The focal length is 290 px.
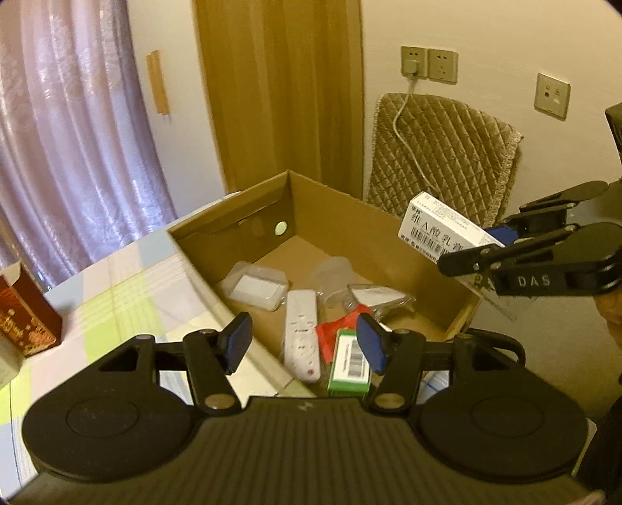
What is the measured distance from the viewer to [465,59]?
1.679 feet

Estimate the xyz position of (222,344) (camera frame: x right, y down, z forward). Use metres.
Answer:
(-0.030, 0.035, 0.099)

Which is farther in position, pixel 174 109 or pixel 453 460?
pixel 174 109

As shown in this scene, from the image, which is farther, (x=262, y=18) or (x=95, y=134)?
(x=95, y=134)

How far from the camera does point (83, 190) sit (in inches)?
41.64

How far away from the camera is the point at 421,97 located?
630 mm

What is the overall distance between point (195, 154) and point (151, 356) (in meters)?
0.775

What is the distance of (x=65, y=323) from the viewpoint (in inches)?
14.95

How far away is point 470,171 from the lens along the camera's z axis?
1.966 feet

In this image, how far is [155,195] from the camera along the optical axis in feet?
4.361

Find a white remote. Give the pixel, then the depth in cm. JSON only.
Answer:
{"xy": [301, 333], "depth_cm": 33.4}

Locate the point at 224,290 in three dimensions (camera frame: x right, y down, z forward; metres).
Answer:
(-0.120, 0.064, 0.419)

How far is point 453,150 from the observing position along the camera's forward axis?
61.9cm

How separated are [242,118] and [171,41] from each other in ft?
1.032

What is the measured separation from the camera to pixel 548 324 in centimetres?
60.9

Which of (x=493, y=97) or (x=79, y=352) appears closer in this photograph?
(x=79, y=352)

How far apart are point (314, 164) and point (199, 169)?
0.331 m

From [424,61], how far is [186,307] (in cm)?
78.4

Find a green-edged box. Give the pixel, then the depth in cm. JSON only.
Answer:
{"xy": [347, 363], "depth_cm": 20.7}
